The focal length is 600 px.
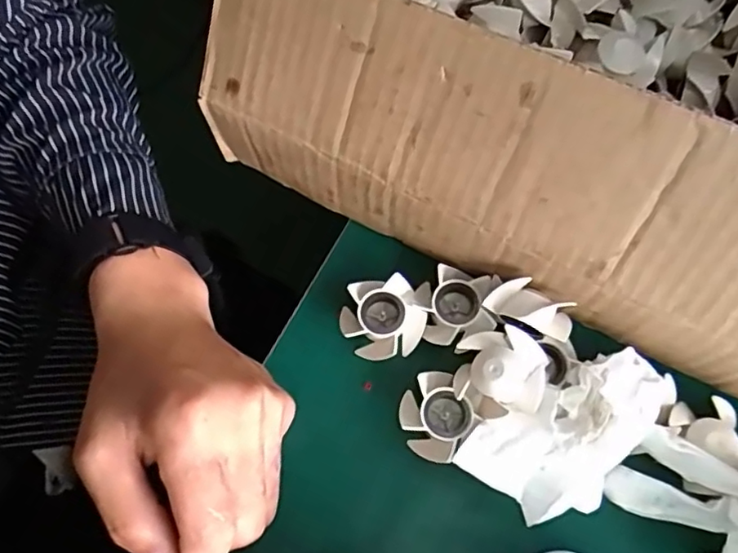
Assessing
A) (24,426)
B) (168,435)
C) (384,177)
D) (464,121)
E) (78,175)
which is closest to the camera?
(168,435)

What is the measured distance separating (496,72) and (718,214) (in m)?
0.10

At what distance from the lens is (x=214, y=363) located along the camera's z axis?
10.50 inches

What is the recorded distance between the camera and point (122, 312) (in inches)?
11.44

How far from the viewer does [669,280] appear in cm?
25.4

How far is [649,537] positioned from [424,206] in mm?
189

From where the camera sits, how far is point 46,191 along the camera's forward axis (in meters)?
0.34

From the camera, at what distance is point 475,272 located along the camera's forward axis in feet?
1.03

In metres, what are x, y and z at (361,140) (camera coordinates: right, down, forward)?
(-0.004, -0.064, 0.280)

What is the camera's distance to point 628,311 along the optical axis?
0.906 feet

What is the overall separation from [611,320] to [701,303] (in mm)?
47

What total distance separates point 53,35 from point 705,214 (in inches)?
14.19

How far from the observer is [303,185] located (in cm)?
33.5

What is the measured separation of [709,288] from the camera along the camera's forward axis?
0.818 feet

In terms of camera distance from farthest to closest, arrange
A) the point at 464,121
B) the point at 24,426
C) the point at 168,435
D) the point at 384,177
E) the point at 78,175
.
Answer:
the point at 24,426 → the point at 78,175 → the point at 384,177 → the point at 464,121 → the point at 168,435

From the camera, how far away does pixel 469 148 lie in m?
0.26

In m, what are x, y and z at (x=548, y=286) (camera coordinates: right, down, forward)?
(0.087, 0.005, 0.292)

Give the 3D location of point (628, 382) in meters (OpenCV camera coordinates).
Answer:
(0.118, 0.048, 0.275)

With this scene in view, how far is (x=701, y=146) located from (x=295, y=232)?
1.73 meters

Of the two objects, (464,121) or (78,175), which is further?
(78,175)

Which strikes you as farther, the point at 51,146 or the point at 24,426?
the point at 24,426

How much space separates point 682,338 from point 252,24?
243 mm

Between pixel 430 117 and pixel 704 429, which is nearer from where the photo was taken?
pixel 430 117
